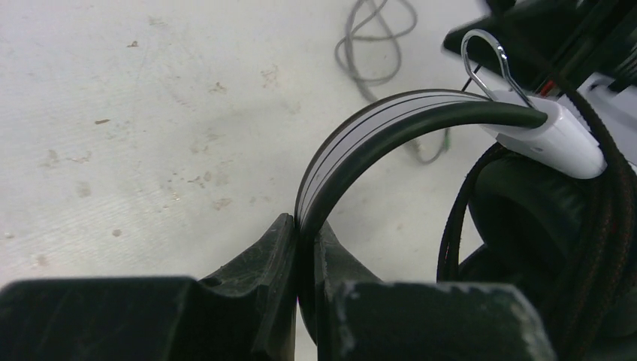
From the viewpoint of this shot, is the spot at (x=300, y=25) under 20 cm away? No
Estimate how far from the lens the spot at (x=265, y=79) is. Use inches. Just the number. 16.0
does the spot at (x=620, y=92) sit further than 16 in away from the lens No
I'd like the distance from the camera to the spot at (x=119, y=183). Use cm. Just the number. 31.3
